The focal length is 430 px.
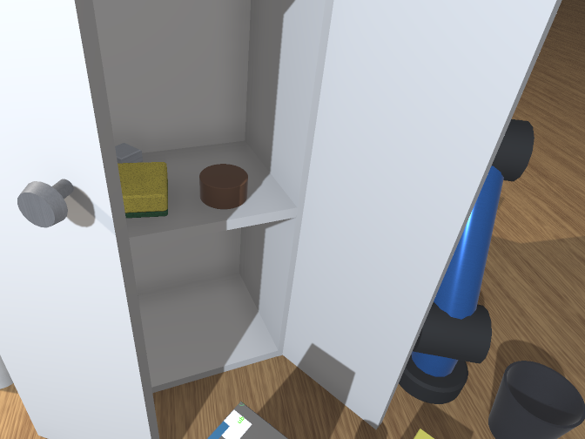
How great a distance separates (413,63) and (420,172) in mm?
86

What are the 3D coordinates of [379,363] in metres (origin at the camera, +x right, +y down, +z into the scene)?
(0.096, 0.162, 0.497)

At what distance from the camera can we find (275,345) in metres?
0.623

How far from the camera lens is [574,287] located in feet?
2.701

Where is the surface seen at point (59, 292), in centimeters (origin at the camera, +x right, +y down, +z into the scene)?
(-17.9, 5.6, 31.9)

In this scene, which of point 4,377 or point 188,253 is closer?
point 4,377

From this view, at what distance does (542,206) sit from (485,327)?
0.626 m

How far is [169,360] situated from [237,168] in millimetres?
292

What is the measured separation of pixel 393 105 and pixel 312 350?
342 mm

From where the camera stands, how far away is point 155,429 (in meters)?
0.429

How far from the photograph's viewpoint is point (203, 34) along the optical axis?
487 mm

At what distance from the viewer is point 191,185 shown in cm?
48.5

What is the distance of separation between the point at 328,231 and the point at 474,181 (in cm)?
16.2

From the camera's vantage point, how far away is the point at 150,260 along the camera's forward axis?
0.639 m

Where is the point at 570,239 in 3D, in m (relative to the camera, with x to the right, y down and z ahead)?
(0.569, 0.042, 0.944)

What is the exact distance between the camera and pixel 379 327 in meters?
0.474

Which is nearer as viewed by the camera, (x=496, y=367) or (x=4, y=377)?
(x=4, y=377)

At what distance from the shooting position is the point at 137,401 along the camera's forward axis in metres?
0.387

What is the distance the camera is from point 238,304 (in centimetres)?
67.7

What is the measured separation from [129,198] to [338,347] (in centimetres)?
30.4
